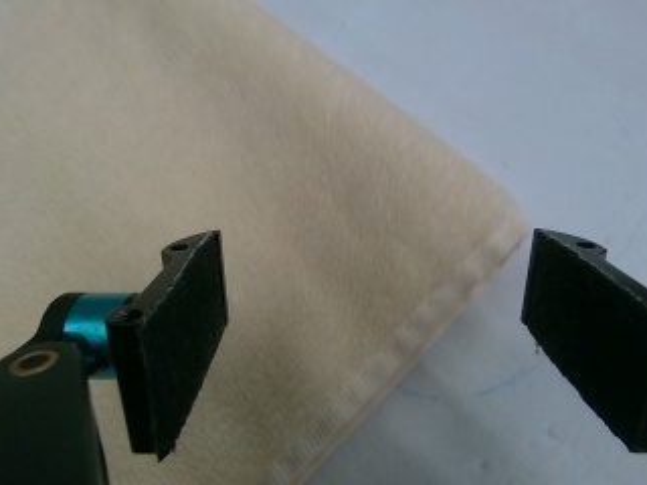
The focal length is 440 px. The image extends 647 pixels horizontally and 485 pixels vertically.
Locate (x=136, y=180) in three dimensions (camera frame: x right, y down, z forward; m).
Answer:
(-0.064, -0.021, 0.152)

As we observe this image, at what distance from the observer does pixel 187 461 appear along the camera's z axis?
113 millimetres

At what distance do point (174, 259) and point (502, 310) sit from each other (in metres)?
0.089

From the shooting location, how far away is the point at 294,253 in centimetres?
12.1

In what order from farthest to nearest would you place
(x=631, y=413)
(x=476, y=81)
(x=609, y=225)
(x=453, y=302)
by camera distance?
(x=476, y=81) > (x=609, y=225) > (x=453, y=302) > (x=631, y=413)

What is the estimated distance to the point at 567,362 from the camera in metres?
0.083

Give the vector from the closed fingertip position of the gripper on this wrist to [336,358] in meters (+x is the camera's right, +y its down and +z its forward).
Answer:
(-0.007, 0.026, 0.009)

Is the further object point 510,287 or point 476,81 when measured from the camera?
point 476,81

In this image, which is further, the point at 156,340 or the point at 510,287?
the point at 510,287

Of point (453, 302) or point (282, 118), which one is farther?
point (282, 118)

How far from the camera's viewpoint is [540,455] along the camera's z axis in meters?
0.108

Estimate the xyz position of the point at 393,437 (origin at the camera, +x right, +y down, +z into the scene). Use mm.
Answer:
(18, 50, 113)

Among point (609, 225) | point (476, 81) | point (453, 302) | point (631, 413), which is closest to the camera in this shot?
point (631, 413)

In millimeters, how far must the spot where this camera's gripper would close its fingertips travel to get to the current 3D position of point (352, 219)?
15

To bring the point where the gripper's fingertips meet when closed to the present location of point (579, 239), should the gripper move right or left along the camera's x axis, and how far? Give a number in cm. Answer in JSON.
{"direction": "right", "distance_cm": 4.2}

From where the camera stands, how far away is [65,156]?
15.8 cm

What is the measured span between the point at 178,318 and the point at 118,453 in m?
0.040

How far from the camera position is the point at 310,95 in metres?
0.153

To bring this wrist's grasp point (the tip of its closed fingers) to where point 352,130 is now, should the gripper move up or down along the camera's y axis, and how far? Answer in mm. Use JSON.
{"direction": "up", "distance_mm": 41}

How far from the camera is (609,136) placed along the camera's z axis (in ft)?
0.488

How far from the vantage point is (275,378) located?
12.0 centimetres

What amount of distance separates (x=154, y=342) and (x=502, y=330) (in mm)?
94

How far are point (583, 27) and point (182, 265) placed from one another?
0.181 meters

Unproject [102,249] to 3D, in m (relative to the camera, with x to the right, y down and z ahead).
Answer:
(-0.071, 0.002, 0.141)

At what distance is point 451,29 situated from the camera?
0.576 ft

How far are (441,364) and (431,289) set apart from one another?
2.9 cm

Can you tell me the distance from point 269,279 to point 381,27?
4.70 inches
